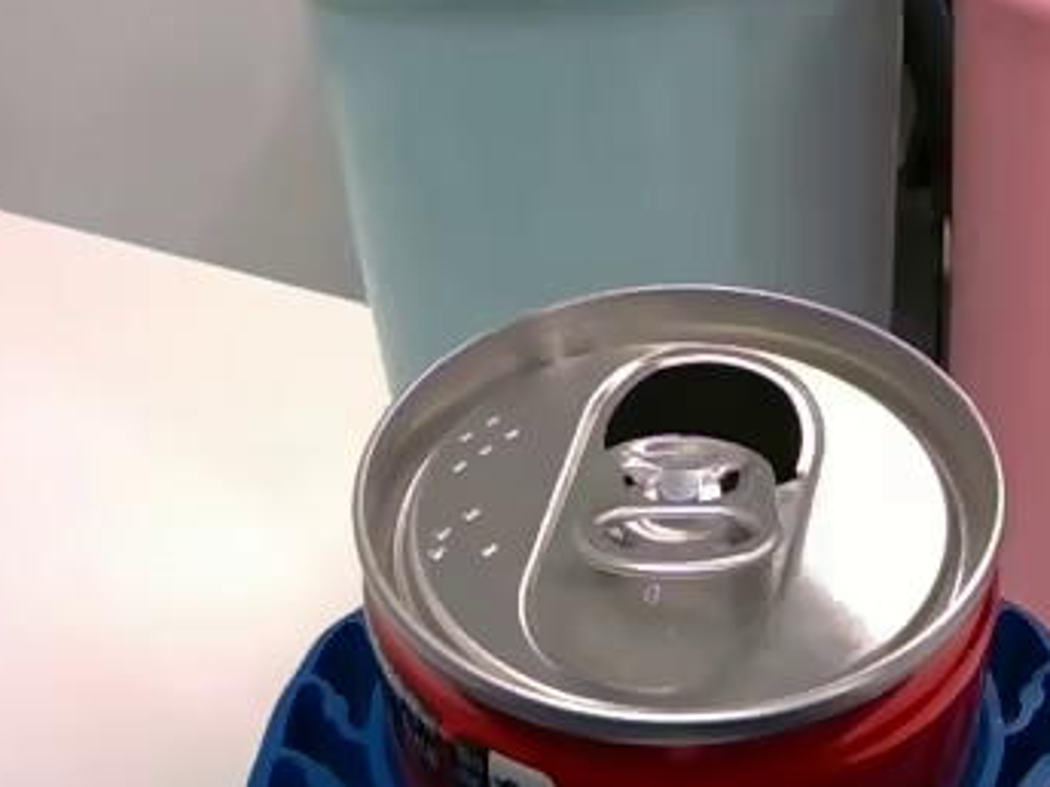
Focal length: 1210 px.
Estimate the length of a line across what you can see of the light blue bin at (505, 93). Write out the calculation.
True span ≈ 13.8 cm
Opposite edges: (340, 143), (899, 66)
Span in the image = √((899 − 340)² + (143 − 66)²) = 564 px
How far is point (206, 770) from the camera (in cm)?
34.0
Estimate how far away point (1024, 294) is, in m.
0.235
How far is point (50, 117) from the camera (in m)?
1.396
